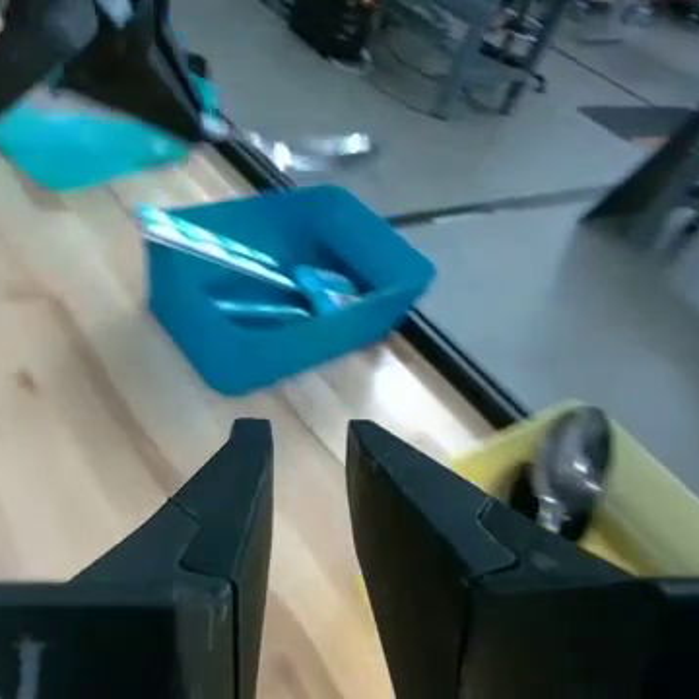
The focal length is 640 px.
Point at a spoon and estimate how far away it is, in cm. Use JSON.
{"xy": [573, 453], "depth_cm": 37.1}
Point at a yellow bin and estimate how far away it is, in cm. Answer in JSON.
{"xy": [661, 534], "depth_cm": 36.0}
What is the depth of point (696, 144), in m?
2.391
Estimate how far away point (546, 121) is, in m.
3.644
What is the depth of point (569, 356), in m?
2.057
